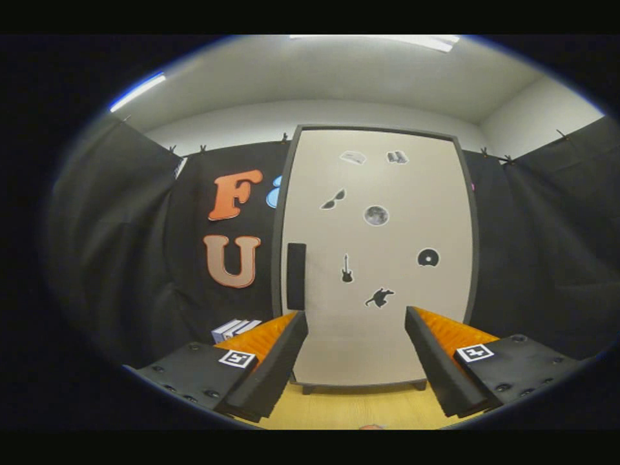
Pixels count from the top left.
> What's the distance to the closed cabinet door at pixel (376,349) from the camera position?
about 33.8cm
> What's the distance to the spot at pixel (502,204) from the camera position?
about 89.3cm
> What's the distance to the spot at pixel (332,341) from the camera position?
about 35.4cm
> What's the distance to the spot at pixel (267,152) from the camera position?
about 123.9cm
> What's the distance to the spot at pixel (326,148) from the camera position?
about 41.5cm
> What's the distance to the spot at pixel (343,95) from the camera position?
about 170.8cm
